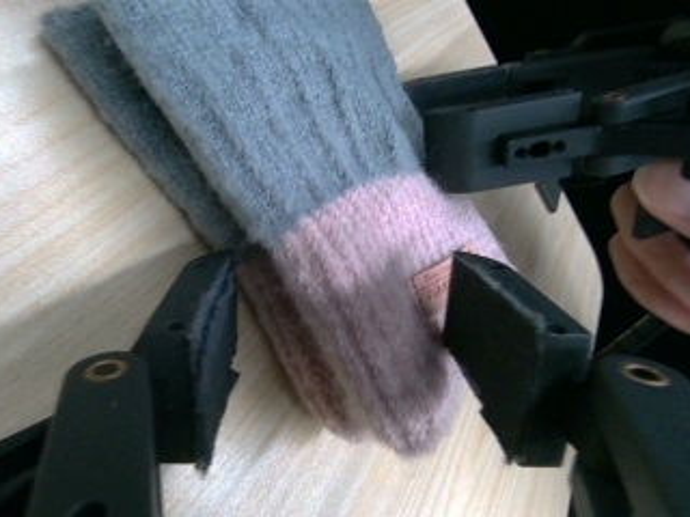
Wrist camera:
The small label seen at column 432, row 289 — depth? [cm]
12.1 cm or so.
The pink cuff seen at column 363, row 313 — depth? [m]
Estimated at 0.108 m.
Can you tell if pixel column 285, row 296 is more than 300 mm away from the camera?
no
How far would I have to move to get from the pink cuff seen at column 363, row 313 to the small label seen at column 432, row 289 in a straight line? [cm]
approx 2.3 cm
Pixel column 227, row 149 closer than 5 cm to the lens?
no
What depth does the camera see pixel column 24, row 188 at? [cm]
Close to 8.3 cm.
